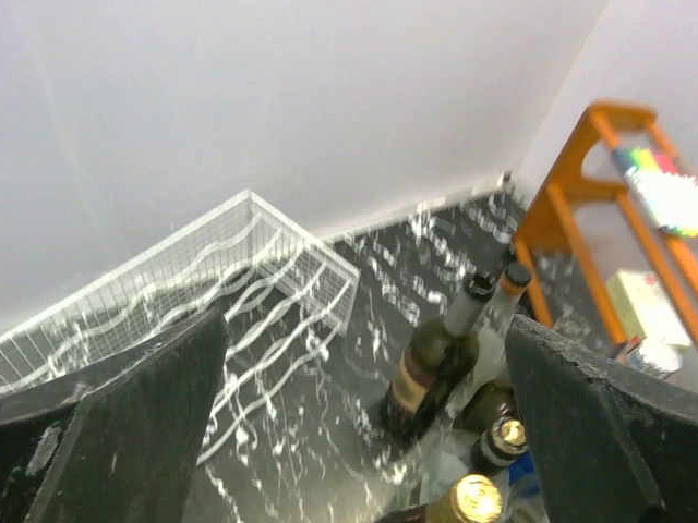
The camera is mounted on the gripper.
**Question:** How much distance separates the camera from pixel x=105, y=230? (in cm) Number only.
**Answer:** 62.3

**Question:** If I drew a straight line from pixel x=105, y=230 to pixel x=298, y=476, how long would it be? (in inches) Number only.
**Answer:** 15.6

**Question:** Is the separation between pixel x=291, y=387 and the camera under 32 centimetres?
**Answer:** Nope.

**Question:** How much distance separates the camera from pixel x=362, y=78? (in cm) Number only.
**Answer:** 65.3

